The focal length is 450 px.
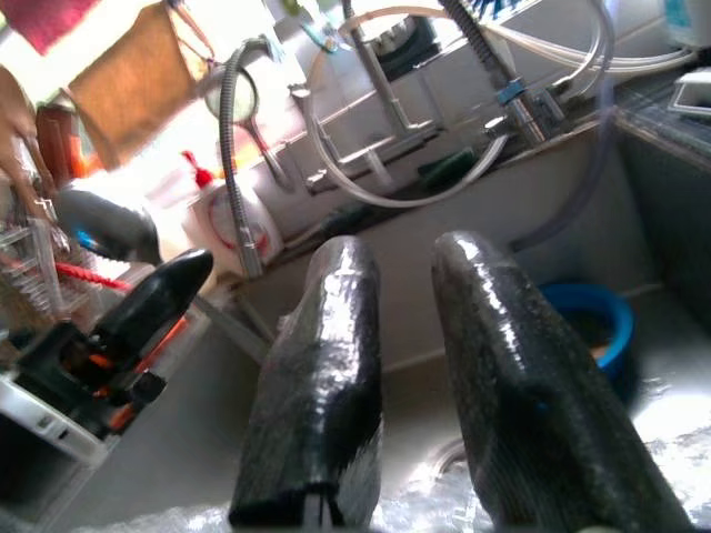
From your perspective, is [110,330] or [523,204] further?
[523,204]

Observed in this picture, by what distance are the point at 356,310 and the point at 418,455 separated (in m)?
0.49

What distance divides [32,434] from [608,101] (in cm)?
52.6

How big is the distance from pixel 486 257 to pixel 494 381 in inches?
1.01

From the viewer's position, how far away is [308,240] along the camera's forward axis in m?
0.63

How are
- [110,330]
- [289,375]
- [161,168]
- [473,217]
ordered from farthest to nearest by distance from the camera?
[161,168], [473,217], [110,330], [289,375]

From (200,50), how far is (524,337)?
25.71 inches

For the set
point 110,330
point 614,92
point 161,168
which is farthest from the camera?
point 161,168

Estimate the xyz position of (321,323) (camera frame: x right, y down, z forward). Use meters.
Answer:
(-0.005, 0.009, 0.065)

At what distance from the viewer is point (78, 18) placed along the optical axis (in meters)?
0.62

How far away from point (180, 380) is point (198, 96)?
1.230 feet

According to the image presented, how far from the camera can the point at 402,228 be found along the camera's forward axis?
21.82 inches

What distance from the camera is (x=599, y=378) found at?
0.06 m

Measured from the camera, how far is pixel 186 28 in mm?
594

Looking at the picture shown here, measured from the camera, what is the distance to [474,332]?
67mm

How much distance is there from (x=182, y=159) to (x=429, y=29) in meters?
0.38

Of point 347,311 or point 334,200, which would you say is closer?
point 347,311

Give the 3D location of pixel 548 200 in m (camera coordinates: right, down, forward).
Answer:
(0.212, -0.066, 0.501)

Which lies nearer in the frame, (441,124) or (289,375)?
(289,375)

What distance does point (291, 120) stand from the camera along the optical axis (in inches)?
24.39

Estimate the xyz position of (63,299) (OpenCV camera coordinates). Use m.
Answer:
(-0.408, 0.055, 0.618)

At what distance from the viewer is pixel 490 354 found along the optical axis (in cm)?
6.2

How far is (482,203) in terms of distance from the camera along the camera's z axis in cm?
51.9
